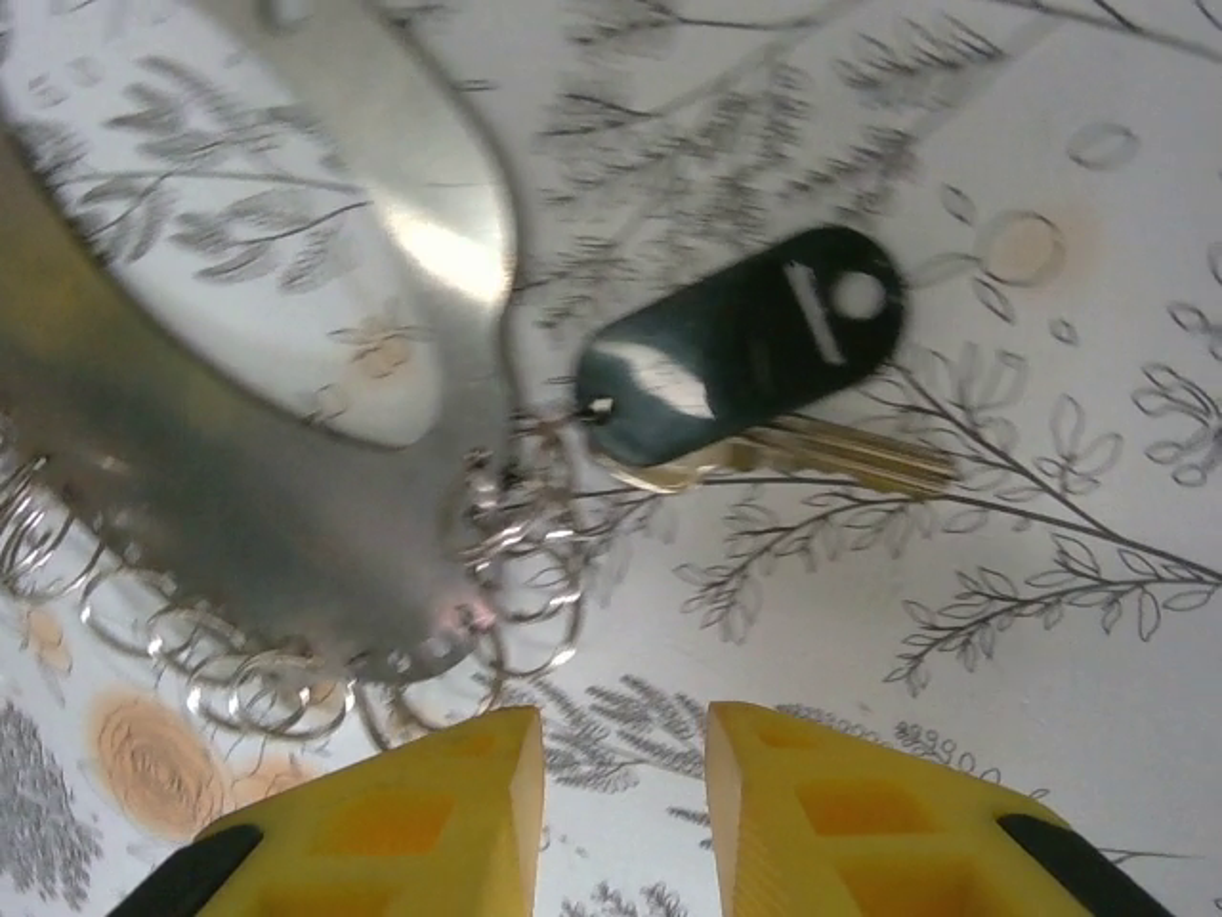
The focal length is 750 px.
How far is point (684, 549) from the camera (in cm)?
11.7
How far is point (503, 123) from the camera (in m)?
0.108
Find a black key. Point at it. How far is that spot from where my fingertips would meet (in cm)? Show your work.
Where the fingertips would meet: pixel (626, 742), depth ≈ 9.3 cm
Black key: pixel (799, 319), depth ≈ 10.2 cm
Ahead = object depth − fingertip depth = 10.2 − 9.3 = 0.9 cm
Right of the fingertips ≈ 2.4 cm
Down from the fingertips ≈ -5.4 cm
Distance = √(ahead² + right² + down²) = √(0.9² + 2.4² + (-5.4)²) = 6.0 cm
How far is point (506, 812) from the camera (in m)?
0.068
